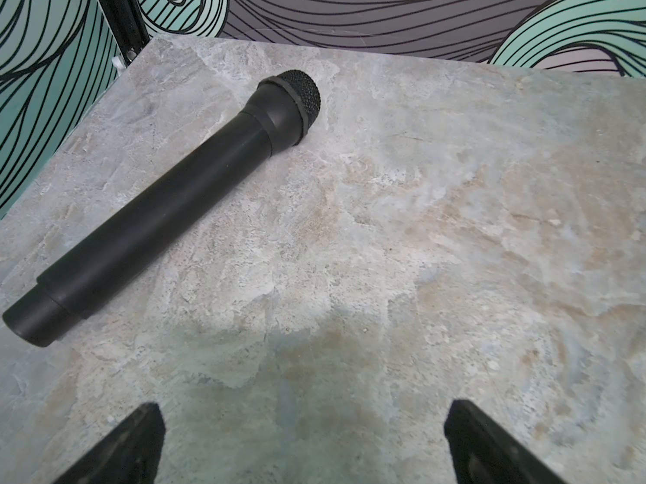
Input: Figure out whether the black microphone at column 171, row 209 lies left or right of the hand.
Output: Should be left.
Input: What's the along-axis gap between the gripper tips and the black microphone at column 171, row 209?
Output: 0.108 meters more.
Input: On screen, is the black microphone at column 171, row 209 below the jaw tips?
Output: No.
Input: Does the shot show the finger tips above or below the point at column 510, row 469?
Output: The finger tips appear above the point at column 510, row 469 in the shot.
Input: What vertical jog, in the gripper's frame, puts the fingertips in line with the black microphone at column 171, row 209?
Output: Roughly 0.027 meters up.
